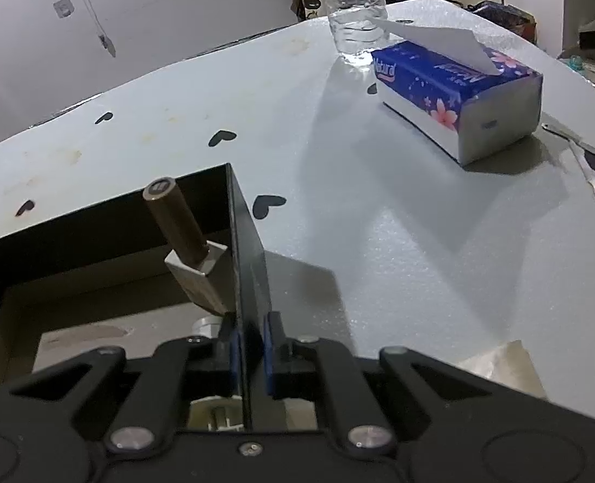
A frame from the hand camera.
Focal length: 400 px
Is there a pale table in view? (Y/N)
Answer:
Y
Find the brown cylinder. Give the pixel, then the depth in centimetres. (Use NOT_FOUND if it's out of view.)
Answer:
(175,225), 18 centimetres
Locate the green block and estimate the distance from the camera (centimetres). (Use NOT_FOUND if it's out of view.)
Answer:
NOT_FOUND
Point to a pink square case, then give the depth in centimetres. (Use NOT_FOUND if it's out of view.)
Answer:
NOT_FOUND
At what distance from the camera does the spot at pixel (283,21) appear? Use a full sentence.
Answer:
Along the camera's viewing axis, the spot at pixel (283,21) is 110 centimetres out.
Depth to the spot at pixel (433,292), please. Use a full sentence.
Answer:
The z-distance from the camera to the spot at pixel (433,292) is 21 centimetres.
